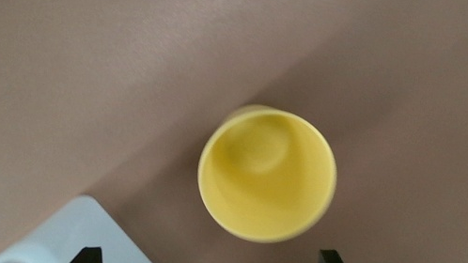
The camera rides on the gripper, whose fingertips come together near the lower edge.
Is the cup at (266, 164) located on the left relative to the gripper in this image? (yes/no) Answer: no
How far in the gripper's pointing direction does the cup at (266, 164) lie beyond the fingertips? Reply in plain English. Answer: To be level with the cup at (266, 164), the gripper must still advance 130 millimeters.
